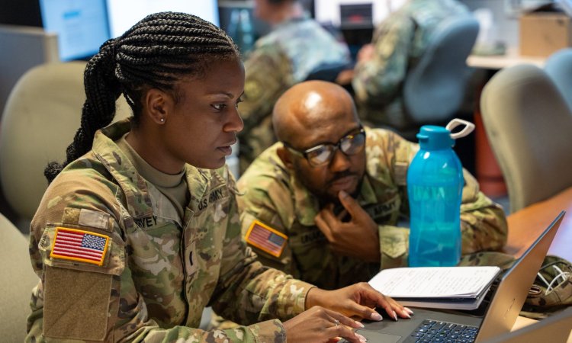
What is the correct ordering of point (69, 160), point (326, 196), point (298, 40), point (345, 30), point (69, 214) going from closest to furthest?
point (69, 214)
point (69, 160)
point (326, 196)
point (298, 40)
point (345, 30)

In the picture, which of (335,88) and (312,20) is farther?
(312,20)

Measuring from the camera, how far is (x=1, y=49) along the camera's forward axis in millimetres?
2869

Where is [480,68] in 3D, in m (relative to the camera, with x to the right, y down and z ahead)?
(1.11, -0.59, 4.26)

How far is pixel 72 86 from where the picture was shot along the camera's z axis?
207 centimetres

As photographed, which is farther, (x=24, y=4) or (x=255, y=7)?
(x=255, y=7)

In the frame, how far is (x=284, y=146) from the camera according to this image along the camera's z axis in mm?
1823

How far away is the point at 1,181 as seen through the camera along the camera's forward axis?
2.27 meters

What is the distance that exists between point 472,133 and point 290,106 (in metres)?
2.67

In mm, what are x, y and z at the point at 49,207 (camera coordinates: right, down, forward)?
(-363, 56, 1149)

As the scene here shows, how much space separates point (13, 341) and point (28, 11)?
6.59ft

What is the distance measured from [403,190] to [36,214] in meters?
1.02

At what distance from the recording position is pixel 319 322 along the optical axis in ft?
4.09

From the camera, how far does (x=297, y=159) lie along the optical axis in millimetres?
1793

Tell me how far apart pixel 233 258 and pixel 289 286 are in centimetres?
14

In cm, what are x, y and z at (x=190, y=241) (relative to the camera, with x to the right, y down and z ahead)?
(-17, 13, 135)

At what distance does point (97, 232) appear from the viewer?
1.14m

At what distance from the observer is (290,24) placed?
3.82 meters

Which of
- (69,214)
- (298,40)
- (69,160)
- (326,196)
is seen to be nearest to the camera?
(69,214)

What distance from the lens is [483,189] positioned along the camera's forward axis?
4105 millimetres

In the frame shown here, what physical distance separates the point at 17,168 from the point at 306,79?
6.08 ft

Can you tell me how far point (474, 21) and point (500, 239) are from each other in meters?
2.26

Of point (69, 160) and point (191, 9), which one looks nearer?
point (69, 160)
